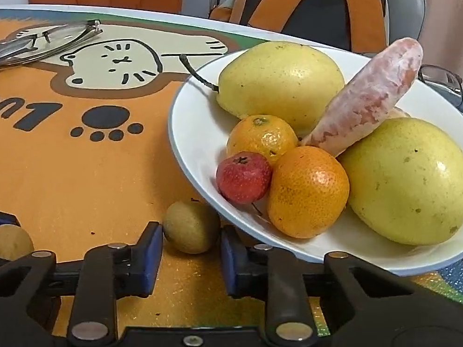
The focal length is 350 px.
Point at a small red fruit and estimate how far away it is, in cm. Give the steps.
Position in the image: (243, 177)
Edge pixels: (233, 155), (255, 201)
Apparent size = √((255 - 233)² + (201 - 155)²) = 51 px
Actual size ≈ 2.4 cm
Distance from the camera = focal length · actual size / apparent size = 350 · 2.4 / 51 = 16.5 cm
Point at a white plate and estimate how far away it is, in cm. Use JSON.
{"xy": [187, 129], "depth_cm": 19.0}
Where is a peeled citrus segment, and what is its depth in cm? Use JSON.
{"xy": [364, 97], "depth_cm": 14.0}
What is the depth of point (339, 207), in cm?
14.1
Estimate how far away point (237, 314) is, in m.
0.141
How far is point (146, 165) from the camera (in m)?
0.218
